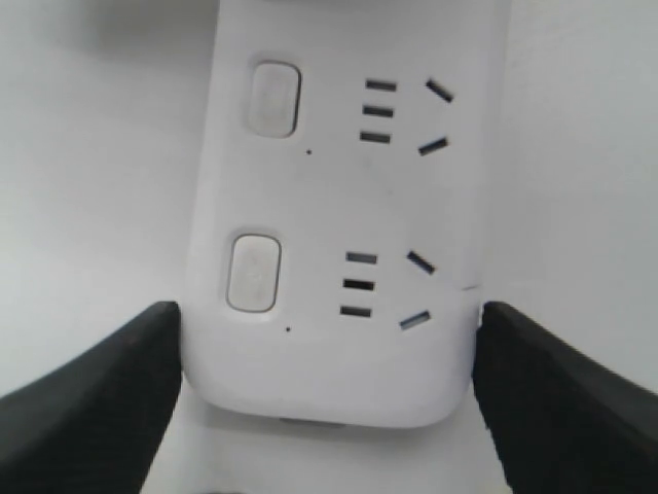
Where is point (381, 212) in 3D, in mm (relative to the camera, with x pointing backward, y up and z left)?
(-113, 3, -12)

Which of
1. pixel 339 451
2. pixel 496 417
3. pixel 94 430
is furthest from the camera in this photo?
pixel 339 451

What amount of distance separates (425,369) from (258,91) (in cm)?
7.2

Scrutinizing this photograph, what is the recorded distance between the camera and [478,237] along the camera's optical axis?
0.378 ft

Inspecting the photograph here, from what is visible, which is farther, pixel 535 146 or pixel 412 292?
pixel 535 146

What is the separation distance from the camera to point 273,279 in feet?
0.369

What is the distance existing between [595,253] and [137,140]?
135 millimetres

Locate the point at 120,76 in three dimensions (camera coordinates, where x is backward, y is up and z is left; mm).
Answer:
(-142, 41, 57)

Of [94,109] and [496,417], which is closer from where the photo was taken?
[496,417]

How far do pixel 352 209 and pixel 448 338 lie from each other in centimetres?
3.6

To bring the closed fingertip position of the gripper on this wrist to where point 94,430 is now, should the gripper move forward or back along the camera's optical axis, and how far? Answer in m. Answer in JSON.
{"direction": "back", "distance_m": 0.043}

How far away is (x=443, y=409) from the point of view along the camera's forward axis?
115mm

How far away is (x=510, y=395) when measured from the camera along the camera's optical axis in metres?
0.101

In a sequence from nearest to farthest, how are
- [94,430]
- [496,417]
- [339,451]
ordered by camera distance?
1. [94,430]
2. [496,417]
3. [339,451]

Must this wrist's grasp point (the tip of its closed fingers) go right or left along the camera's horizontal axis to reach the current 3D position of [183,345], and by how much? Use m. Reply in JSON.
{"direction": "left", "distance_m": 0.034}

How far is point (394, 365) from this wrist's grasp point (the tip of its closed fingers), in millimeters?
15

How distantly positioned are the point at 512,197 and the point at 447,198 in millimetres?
44

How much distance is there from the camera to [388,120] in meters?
0.114

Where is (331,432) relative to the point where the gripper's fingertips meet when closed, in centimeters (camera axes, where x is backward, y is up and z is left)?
(-2.0, -2.5, 0.0)

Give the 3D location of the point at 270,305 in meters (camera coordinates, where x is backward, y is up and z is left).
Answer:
(-0.112, -0.018, 0.012)

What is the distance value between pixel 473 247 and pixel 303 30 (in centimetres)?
6.2

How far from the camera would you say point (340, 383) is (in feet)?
0.368

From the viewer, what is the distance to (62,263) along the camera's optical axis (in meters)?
0.138

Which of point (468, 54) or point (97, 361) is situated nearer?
point (97, 361)

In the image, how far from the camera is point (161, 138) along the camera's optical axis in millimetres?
142

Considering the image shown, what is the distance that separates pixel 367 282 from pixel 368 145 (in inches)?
1.20

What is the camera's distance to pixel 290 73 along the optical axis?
0.114 metres
